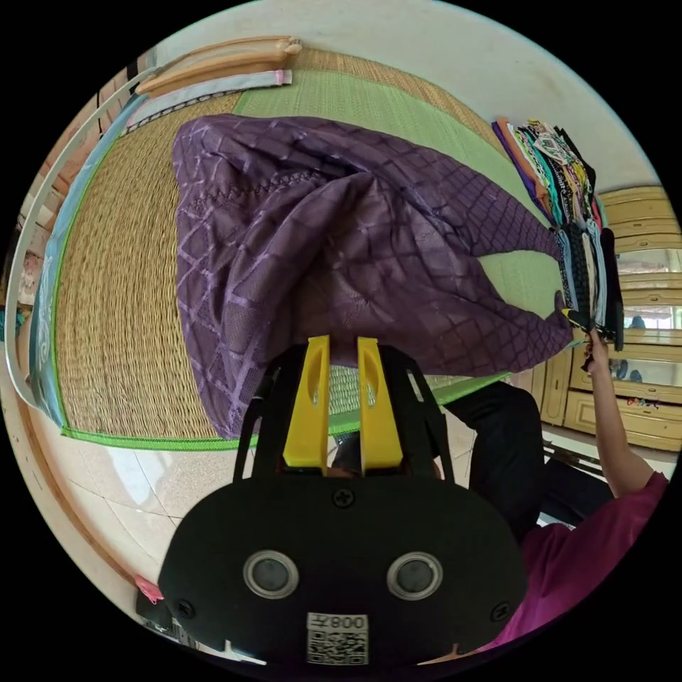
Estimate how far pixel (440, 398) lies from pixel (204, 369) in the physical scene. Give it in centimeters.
Around 28.0 centimeters
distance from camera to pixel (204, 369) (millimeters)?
Around 157 millimeters
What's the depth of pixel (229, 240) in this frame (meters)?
Around 0.160 meters
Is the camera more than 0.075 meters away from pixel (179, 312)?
Yes
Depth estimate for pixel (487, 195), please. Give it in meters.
Around 0.298 meters
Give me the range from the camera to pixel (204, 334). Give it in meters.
Around 0.159 meters
